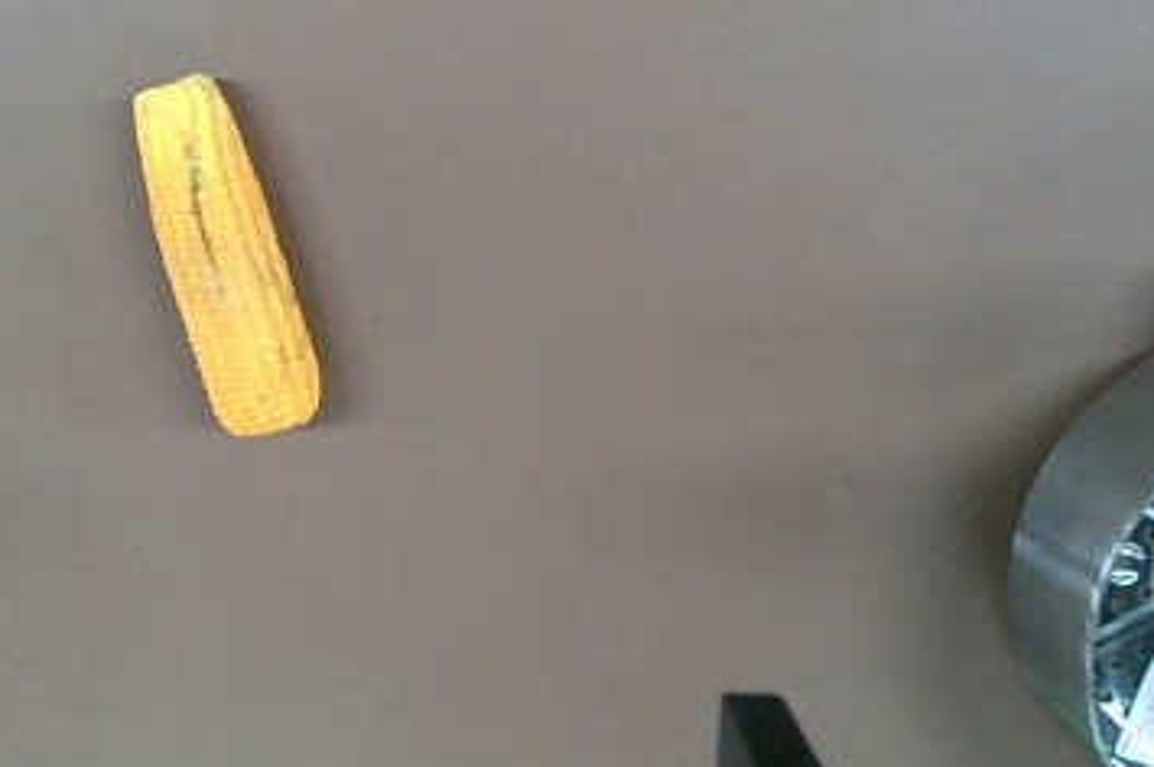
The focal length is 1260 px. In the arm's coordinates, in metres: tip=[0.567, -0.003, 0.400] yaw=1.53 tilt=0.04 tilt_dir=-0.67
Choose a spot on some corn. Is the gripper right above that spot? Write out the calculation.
Corn: at (222, 258)
Going straight down, the gripper lands at: (432, 265)
Offset right in the picture ≈ -0.085 m
Offset up in the picture ≈ 0.012 m
Picture right, in the arm's axes = (cos(yaw), sin(yaw)) = (cos(1.53), sin(1.53)) = (0.041, 0.999)
Picture up, in the arm's axes = (-sin(yaw), cos(yaw)) = (-0.999, 0.041)
Move = offset right * picture right + offset up * picture up = -0.085 * (0.041, 0.999) + 0.012 * (-0.999, 0.041) = (-0.015, -0.084) m
Goal = tip + move = (0.567, -0.003) + (-0.015, -0.084) = (0.552, -0.087) m
Length of the move = sqrt((-0.015)^2 + (-0.084)^2) = 0.085 m
Lined up (within 0.02 m)? 0.085 >= 0.02, so no
